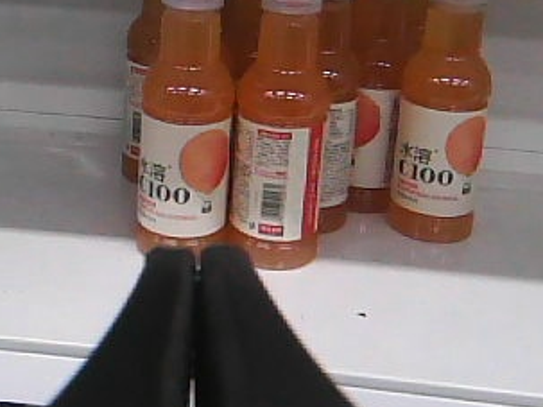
**Along the viewing direction, how far away is point (362, 36)?
Options: 155.3 centimetres | 102.8 centimetres | 45.1 centimetres | 68.1 centimetres**
68.1 centimetres

**Where along the depth axis is point (178, 298), counting from the camera?
Options: 10.1 centimetres | 6.7 centimetres**
10.1 centimetres

**Work out how far point (262, 43) is from the camera's viewpoint.
Options: 58.7 centimetres | 34.3 centimetres**
58.7 centimetres

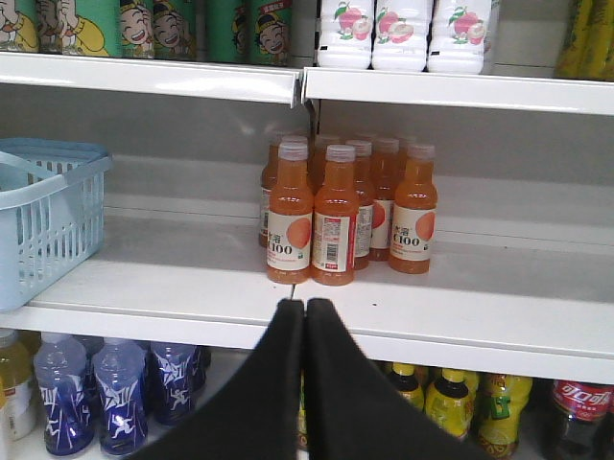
**Along the viewing direction, how far away is point (322, 224)?
Options: 134.3 centimetres | 65.7 centimetres**
65.7 centimetres

**Where along the depth axis is point (164, 134), counting from the camera?
Options: 47.8 centimetres | 87.4 centimetres**
87.4 centimetres

**Work out how far point (63, 144) is from the camera's viewpoint.
Options: 139.7 centimetres | 20.7 centimetres | 74.0 centimetres | 39.2 centimetres**
74.0 centimetres

